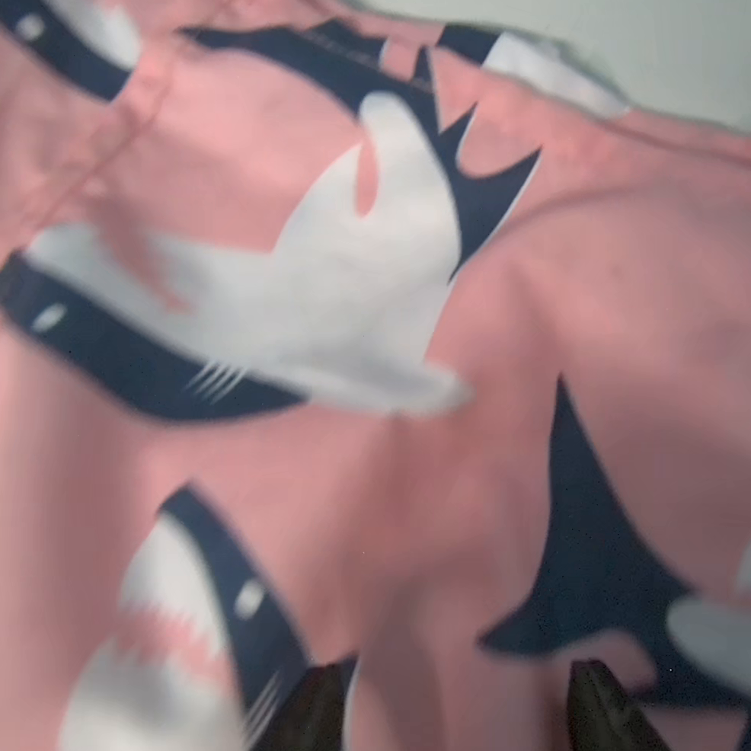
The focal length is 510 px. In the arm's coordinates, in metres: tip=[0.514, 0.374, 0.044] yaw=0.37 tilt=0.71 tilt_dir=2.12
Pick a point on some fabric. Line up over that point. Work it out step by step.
Fabric: pixel (284, 344)
Going straight down, the gripper lands at: (450, 661)
Gap right in the picture ≈ -0.040 m
Gap up in the picture ≈ 0.065 m
Picture right, in the arm's axes = (cos(yaw), sin(yaw)) = (cos(0.37), sin(0.37)) = (0.932, 0.362)
Picture up, in the arm's axes = (-sin(yaw), cos(yaw)) = (-0.362, 0.932)
Move = gap right × picture right + gap up × picture up = -0.040 × (0.932, 0.362) + 0.065 × (-0.362, 0.932) = (-0.061, 0.046) m
New position = tip + move = (0.514, 0.374) + (-0.061, 0.046) = (0.453, 0.420) m
Length of the move = √((-0.061)² + 0.046²) = 0.076 m
Lined up before moving (within 0.02 m)? 0.076 ≥ 0.02, so no
